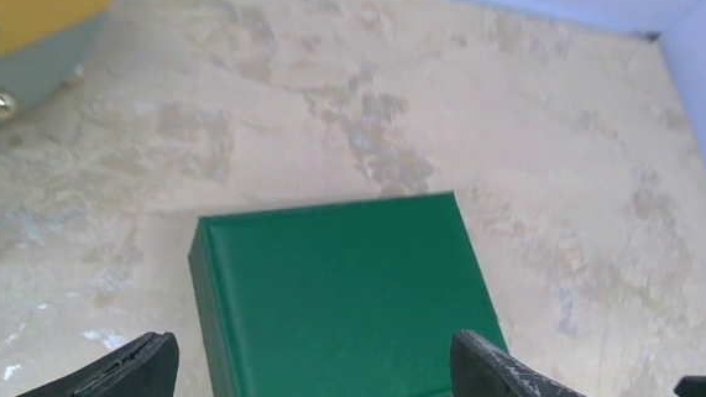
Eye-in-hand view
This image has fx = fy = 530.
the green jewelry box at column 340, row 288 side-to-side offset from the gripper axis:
0.3 inches right
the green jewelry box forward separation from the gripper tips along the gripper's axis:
6.8 inches
